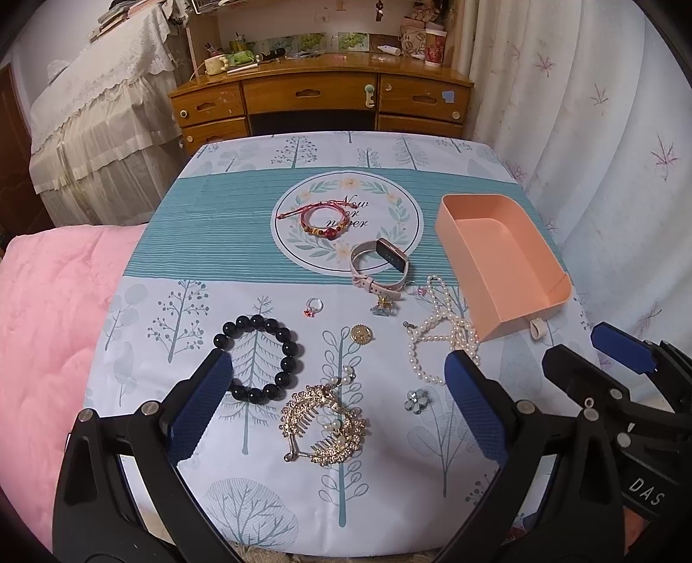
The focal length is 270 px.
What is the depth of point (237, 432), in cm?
20.0
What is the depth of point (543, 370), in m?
0.101
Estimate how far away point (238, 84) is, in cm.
75.8
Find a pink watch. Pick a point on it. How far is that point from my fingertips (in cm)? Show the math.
Where the fingertips would meet: at (338, 342), depth ≈ 13.1 cm
Pink watch: at (383, 247), depth ≈ 29.7 cm
Ahead = object depth - fingertip depth = 29.7 - 13.1 = 16.6 cm
Right of the fingertips ≈ 5.0 cm
Down from the fingertips ≈ -6.3 cm
Straight-line distance = √(ahead² + right² + down²) = √(16.6² + 5.0² + (-6.3)²) = 18.4 cm
